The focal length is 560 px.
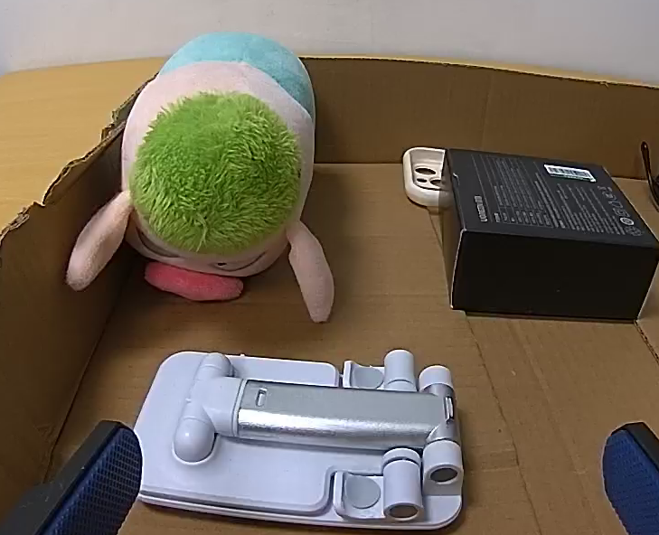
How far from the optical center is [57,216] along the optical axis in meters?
0.199

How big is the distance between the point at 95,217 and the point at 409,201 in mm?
208

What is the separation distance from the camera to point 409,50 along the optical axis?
842 mm

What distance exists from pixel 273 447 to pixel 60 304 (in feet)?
0.339

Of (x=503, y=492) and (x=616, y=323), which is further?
(x=616, y=323)

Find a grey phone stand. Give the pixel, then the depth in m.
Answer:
(305,437), 0.165 m

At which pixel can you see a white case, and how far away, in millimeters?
[424, 175], 364 millimeters

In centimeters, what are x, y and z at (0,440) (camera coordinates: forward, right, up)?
(15.2, -10.8, -5.6)

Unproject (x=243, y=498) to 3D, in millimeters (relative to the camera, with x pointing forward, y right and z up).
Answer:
(155, -27, -69)

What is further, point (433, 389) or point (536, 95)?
point (536, 95)

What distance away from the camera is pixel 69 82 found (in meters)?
0.697

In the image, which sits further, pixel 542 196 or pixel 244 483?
pixel 542 196

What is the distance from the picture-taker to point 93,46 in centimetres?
81.3

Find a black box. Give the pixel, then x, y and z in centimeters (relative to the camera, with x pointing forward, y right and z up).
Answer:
(549, 234), at (23.3, 9.7, 1.5)

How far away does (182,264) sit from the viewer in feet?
0.782

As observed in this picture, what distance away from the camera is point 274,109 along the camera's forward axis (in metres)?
0.214

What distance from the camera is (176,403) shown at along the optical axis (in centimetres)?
18.1

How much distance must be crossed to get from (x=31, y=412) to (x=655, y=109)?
454 millimetres

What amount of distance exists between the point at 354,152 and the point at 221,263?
0.192 m

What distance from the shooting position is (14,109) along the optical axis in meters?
0.588
